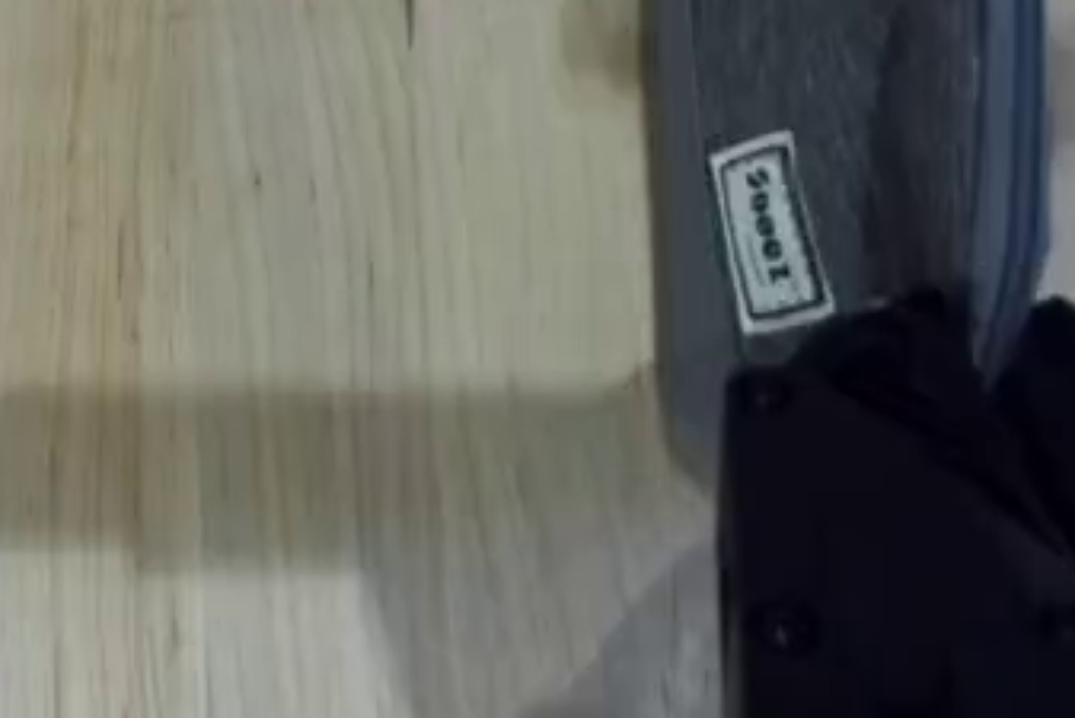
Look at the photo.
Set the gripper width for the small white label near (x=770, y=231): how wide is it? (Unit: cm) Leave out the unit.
1.8

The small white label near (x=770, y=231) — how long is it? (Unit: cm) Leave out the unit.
3.8

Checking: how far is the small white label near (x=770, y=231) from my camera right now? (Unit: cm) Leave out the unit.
23.1

